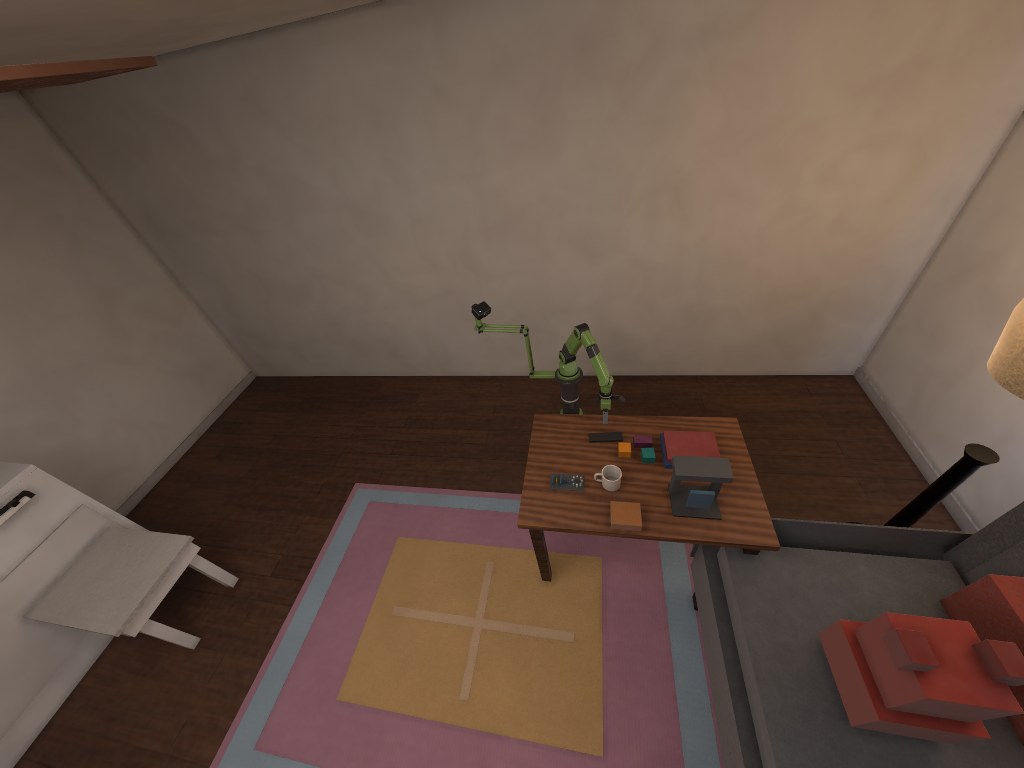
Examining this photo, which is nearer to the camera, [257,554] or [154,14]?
[154,14]

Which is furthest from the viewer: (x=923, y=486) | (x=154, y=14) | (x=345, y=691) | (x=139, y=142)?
(x=139, y=142)

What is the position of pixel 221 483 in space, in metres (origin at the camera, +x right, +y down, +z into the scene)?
(-2.550, 0.873, 3.310)

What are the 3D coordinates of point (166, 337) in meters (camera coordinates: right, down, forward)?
(-3.221, -0.434, 3.515)

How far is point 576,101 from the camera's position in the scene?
2154 mm

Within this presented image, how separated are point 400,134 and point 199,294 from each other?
2.741 metres

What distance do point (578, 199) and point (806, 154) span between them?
1293 millimetres

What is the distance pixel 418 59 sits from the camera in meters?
2.137

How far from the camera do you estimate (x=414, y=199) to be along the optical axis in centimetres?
269.1

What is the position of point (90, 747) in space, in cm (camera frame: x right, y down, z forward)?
(-231.2, 199.3, 206.7)

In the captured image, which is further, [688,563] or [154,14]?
[688,563]

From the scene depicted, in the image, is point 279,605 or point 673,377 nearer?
point 279,605

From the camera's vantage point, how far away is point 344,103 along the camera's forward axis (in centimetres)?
234.6

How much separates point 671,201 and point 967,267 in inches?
66.79

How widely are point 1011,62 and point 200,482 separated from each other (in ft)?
19.310

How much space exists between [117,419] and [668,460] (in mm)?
4276

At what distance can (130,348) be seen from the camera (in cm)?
324.4

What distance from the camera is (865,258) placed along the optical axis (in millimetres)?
2484

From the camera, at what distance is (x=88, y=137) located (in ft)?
9.052

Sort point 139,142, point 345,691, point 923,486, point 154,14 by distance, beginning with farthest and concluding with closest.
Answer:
point 139,142, point 923,486, point 345,691, point 154,14

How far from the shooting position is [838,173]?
2191 millimetres

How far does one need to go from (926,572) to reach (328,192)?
12.815 feet

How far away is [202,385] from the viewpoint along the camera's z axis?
12.586 feet
